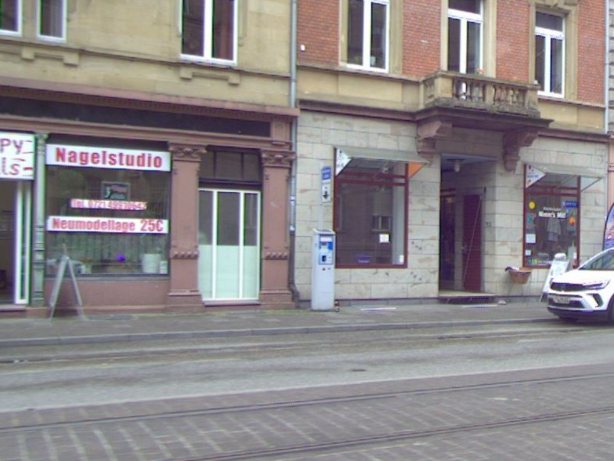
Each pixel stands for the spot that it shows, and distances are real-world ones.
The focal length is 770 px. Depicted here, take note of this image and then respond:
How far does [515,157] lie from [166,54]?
872 centimetres

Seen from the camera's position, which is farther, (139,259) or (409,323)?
(139,259)

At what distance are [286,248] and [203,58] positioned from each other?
412 centimetres

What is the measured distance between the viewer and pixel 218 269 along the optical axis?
16.7 metres

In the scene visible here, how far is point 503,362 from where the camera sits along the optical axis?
941 centimetres

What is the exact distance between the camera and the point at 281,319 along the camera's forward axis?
1419cm

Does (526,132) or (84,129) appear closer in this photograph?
(84,129)

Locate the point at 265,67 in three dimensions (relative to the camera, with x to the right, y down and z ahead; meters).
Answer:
(-0.82, -3.34, 16.76)

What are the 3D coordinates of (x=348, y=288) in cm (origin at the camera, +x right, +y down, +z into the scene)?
(98, 125, 1740)

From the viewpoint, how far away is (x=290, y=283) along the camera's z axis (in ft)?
55.3

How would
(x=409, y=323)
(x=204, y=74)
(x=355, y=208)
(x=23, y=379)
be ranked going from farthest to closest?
(x=355, y=208) → (x=204, y=74) → (x=409, y=323) → (x=23, y=379)

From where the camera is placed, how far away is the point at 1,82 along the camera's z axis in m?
14.8

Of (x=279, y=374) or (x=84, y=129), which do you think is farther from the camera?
(x=84, y=129)

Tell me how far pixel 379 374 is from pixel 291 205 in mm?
9049

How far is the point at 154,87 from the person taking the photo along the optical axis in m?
15.9

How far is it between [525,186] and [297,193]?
9238 millimetres

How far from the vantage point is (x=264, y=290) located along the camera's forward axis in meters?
16.5

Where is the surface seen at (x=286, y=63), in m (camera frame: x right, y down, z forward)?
(-0.41, -3.48, 17.07)

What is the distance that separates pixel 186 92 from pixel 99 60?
1689mm

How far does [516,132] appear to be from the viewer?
18.3 meters

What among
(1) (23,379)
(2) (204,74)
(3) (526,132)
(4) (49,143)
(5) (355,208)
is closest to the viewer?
(1) (23,379)

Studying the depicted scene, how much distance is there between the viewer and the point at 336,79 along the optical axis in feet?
57.0

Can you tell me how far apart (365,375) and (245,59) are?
9.69m
